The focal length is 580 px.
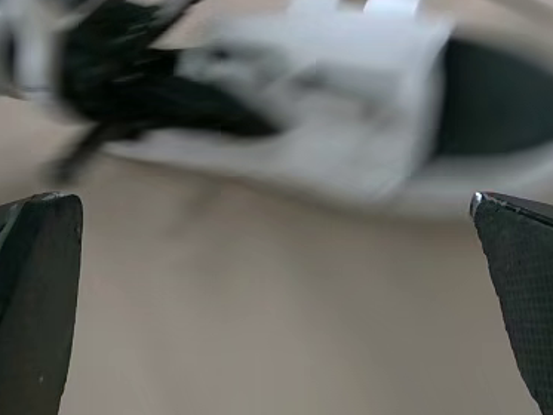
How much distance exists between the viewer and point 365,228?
240 mm

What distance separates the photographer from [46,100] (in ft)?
0.863

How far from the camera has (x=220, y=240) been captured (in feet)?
0.817

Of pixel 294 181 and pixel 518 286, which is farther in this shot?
pixel 294 181

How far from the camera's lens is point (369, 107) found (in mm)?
245

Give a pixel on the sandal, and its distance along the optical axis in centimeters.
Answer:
(384, 114), 24.2 centimeters

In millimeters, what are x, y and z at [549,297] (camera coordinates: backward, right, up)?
(-84, 37, -12)

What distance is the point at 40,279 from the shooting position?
0.239ft

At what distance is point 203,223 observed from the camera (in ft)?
0.838

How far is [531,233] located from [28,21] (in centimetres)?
23.1

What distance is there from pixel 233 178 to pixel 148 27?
0.080 m

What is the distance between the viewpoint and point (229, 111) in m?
0.254

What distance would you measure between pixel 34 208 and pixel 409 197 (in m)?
0.179

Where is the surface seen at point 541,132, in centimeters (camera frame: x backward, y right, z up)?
(-23.7, 10.4, 3.0)

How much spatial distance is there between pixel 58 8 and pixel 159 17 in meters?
0.047

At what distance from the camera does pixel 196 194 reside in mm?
267
